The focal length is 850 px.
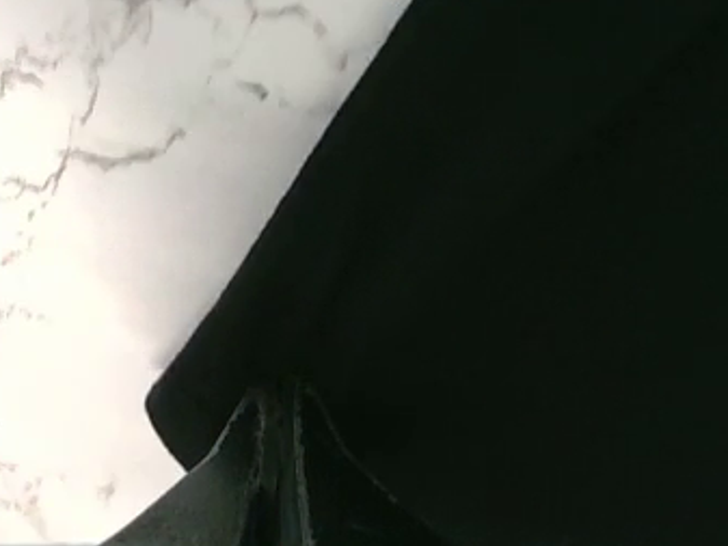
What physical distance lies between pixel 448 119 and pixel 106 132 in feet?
0.20

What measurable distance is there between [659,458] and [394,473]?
4.4cm

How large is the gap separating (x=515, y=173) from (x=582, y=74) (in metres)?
0.01

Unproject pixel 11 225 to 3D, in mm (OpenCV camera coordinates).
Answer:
(-70, -9, 162)

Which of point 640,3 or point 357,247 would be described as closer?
point 640,3

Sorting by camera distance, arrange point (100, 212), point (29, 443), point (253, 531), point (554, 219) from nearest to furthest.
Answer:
point (253, 531) < point (554, 219) < point (100, 212) < point (29, 443)

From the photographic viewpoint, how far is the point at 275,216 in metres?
0.13

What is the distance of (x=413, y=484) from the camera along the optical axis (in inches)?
5.65

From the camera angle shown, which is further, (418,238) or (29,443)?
(29,443)

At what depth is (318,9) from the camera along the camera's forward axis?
10.3 cm

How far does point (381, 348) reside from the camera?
0.13 m

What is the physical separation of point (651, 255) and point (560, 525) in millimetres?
53

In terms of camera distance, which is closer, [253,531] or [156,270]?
[253,531]

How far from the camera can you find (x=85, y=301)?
6.49 inches

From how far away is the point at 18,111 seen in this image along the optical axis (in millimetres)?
140

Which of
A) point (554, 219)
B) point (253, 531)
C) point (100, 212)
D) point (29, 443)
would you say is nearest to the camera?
point (253, 531)

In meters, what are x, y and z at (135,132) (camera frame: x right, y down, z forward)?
(-0.036, -0.022, 0.130)

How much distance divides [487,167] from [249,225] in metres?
0.04

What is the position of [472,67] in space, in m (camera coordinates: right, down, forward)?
(0.012, -0.023, 0.097)

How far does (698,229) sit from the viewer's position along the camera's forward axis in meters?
0.10

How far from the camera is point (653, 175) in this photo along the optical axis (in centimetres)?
9.6

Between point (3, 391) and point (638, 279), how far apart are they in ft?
0.54

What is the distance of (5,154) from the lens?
149 mm
